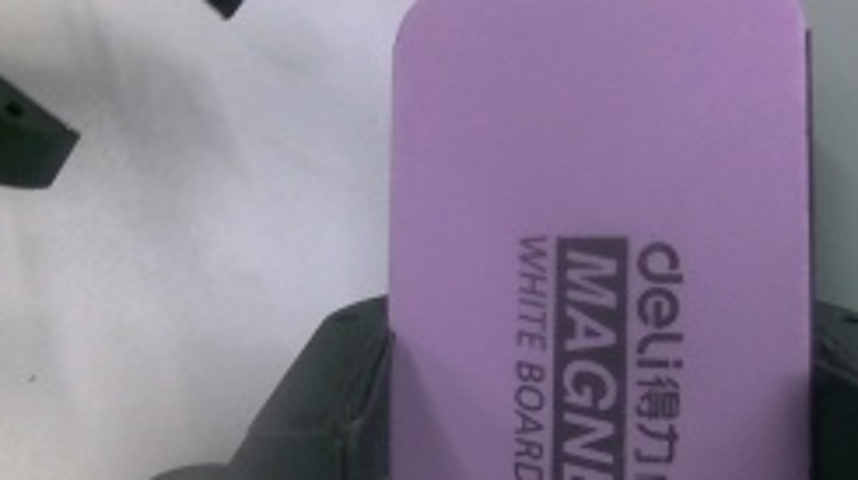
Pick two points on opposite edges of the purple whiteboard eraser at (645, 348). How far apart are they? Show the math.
Actual span ≈ 4.5 cm
Opposite edges: (397, 348), (810, 348)
Span in pixels = 810 − 397 = 413 px
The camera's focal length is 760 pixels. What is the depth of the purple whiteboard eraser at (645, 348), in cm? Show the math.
Depth = focal length × actual span ÷ span in pixels = 760 × 4.5 ÷ 413 = 8.3 cm
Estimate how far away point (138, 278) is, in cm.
20.5
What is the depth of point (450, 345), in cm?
8.5
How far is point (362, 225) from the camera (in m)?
0.237
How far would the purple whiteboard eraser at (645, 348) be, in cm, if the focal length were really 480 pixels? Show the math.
Depth = focal length × actual span ÷ span in pixels = 480 × 4.5 ÷ 413 = 5.2 cm
